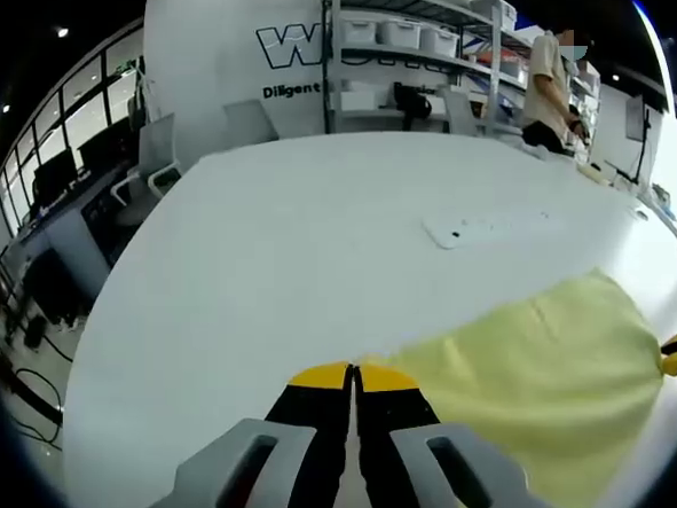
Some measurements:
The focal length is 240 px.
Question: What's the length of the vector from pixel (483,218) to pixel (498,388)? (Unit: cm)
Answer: 25 centimetres

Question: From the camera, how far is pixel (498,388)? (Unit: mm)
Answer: 120 millimetres

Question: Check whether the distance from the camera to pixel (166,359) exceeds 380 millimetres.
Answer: No

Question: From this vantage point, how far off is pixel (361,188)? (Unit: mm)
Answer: 375 millimetres

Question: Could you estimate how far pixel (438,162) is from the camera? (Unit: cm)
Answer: 48 centimetres

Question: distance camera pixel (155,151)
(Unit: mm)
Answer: 1235 millimetres

